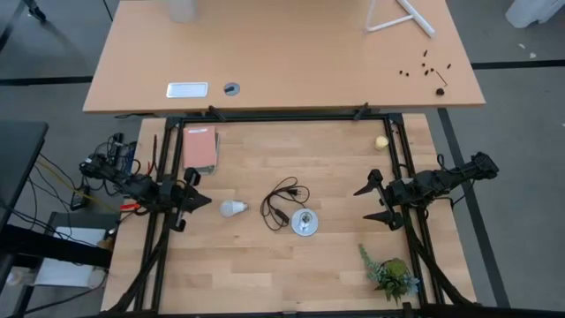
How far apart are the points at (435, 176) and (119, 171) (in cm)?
94.7
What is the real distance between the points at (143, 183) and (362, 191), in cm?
63.3
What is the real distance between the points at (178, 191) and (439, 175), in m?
0.742
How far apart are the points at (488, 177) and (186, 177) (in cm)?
96.9
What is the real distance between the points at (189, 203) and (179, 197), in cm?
5.0
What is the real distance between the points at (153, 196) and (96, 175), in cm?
28.6
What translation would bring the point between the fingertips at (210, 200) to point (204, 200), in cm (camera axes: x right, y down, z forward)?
-1.7, -0.3, -0.4
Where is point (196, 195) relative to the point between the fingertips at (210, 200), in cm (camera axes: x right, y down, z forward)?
-4.2, -1.5, 0.4
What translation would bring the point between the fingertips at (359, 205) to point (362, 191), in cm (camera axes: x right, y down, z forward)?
1.3, -4.1, 1.7
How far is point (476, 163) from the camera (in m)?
0.889
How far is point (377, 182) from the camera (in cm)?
86.5
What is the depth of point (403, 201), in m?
0.784
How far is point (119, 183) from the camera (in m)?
0.868
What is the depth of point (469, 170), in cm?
88.0
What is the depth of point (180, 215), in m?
0.800
